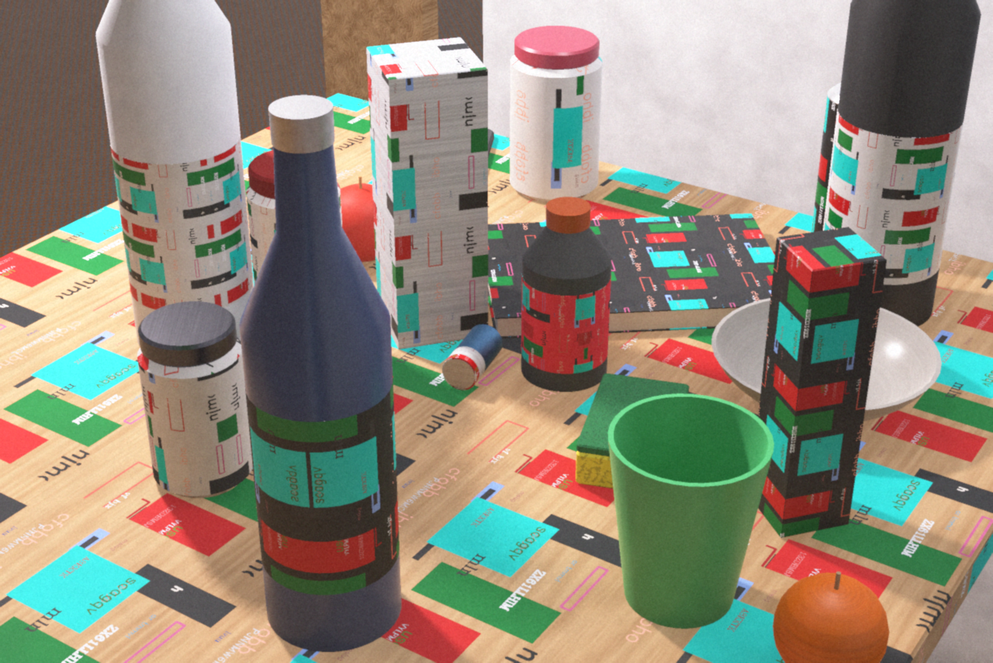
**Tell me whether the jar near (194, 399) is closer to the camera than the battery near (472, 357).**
Yes

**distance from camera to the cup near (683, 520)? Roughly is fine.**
800 mm

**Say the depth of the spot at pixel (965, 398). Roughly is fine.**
1055 mm

